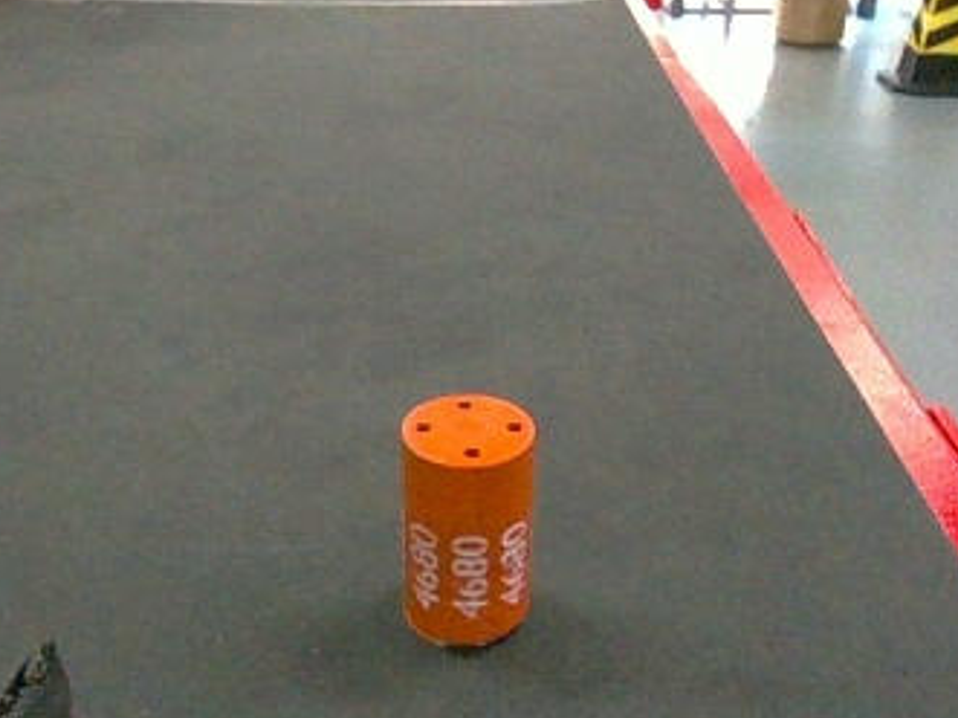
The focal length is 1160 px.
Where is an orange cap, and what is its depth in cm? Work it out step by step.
Location: (473, 519)
Opposite edges: (468, 395), (468, 649)
Apparent size = 649 - 395 = 254 px
Real size ≈ 8.9 cm
Distance = focal length × real size / apparent size = 1160 × 8.9 / 254 = 40.6 cm
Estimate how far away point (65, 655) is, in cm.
40.2
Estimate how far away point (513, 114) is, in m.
1.004
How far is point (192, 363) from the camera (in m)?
0.601
